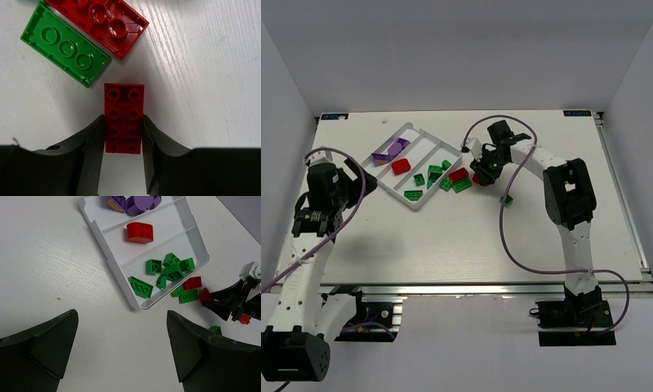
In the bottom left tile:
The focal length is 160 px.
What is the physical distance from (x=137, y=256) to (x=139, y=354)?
23.5cm

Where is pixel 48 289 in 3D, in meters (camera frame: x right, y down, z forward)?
(-0.147, -0.011, 0.296)

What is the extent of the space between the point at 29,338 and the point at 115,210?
1.123 feet

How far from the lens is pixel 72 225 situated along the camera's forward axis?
316mm

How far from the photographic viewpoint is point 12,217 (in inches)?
10.66

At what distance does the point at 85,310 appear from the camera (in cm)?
32.7

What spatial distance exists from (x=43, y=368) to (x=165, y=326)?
369 mm

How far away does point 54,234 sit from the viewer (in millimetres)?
301

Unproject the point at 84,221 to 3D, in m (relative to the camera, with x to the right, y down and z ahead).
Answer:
(-0.089, -0.151, 0.327)

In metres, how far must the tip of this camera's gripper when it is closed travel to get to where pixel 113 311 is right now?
0.209

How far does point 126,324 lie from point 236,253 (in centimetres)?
50.9

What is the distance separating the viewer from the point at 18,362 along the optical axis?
0.230 ft

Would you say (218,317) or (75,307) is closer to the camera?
(75,307)

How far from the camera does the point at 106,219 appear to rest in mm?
345

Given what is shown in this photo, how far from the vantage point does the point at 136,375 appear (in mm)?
383

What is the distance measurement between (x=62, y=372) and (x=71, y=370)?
22.7 centimetres

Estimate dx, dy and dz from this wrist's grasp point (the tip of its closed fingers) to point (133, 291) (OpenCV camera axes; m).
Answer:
(0.017, -0.025, 0.180)

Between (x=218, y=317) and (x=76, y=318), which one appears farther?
(x=218, y=317)

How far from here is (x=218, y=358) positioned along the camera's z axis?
6.3 centimetres

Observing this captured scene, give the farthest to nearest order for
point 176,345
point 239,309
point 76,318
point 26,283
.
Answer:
point 239,309
point 26,283
point 76,318
point 176,345

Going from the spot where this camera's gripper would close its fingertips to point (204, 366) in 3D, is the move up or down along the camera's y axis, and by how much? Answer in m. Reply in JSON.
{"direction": "down", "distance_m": 0.017}

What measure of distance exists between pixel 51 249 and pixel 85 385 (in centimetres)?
27.8

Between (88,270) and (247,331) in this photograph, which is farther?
(247,331)

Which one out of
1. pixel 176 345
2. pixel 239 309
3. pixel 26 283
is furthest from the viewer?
pixel 239 309

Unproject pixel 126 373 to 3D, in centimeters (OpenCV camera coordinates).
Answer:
(-0.1, 18.1, 37.1)

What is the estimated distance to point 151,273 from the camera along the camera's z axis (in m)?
0.378

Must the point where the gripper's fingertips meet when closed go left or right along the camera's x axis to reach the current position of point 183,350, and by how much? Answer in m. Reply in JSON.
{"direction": "right", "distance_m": 0.042}
